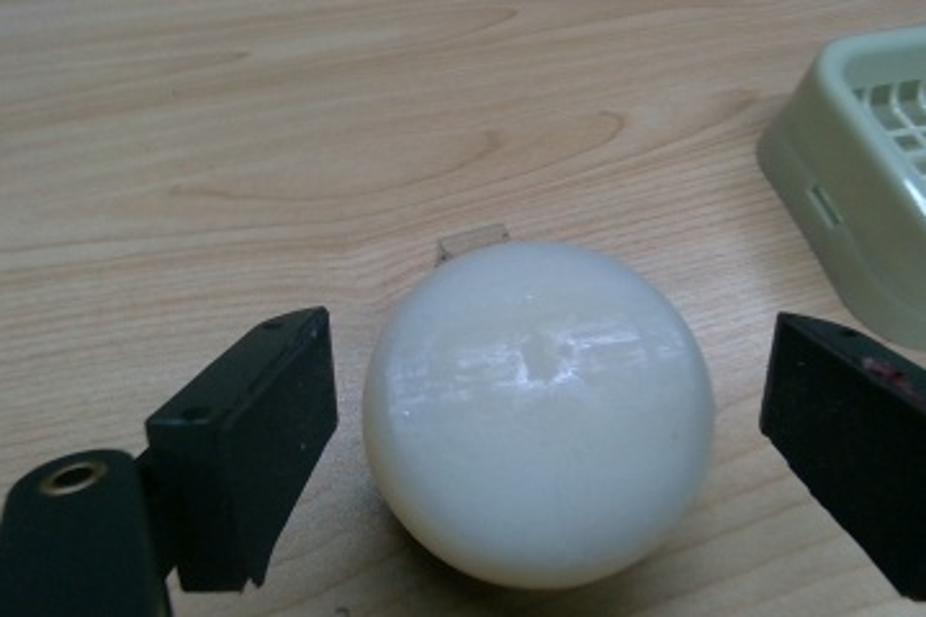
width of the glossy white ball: 6.2 centimetres
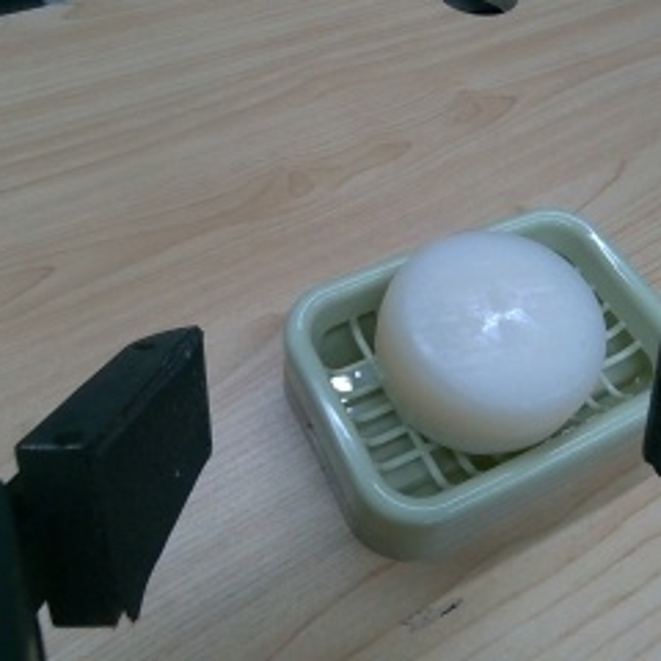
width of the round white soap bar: 6.5 centimetres
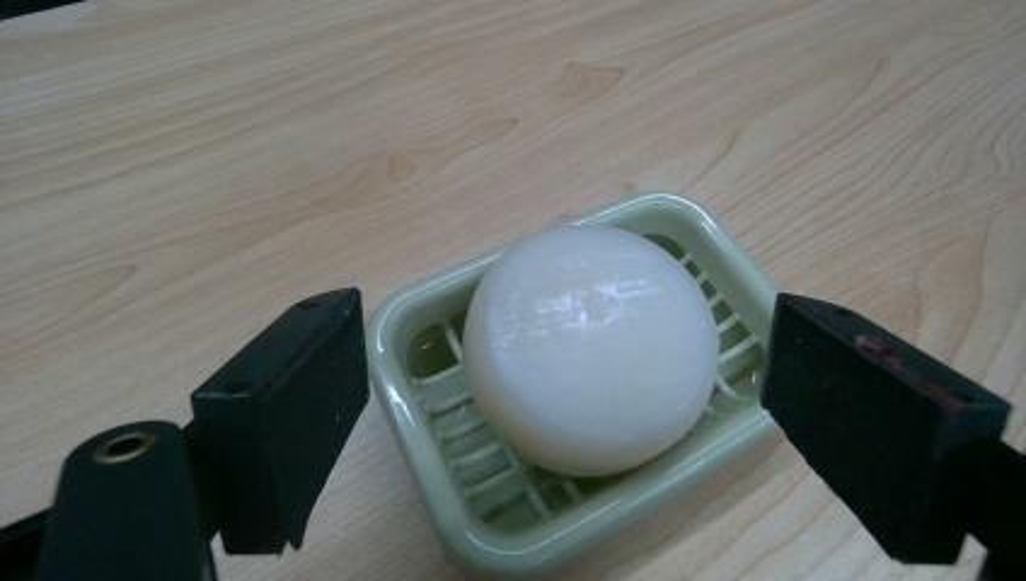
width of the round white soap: 6.4 centimetres
